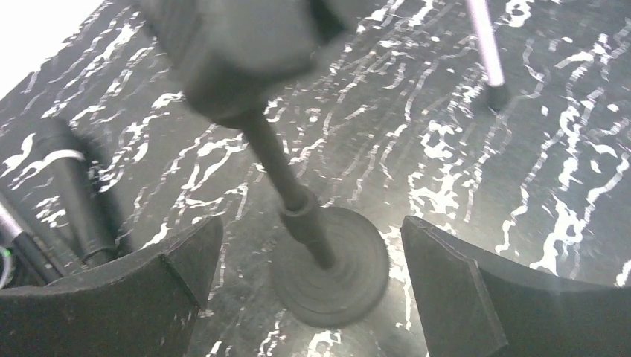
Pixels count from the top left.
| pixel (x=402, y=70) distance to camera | 37.0 cm. |
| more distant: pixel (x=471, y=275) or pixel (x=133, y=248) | Pixel (x=133, y=248). |
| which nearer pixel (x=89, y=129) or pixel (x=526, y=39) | Pixel (x=526, y=39). |
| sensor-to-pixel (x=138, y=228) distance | 35.9 cm. |
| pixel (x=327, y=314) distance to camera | 29.0 cm. |
